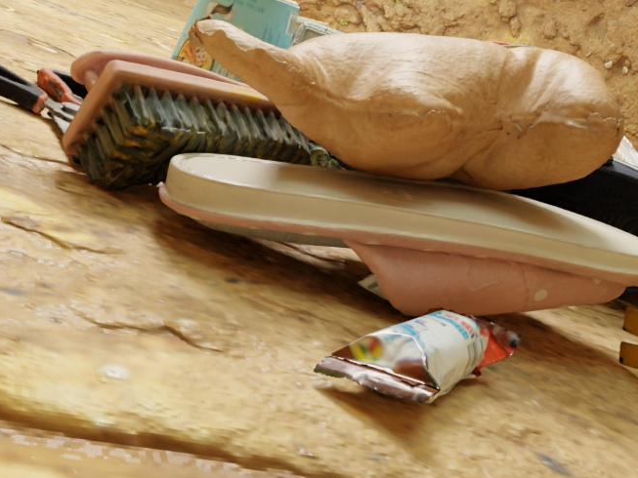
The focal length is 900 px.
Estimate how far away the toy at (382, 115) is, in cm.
45.9
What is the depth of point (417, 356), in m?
0.33
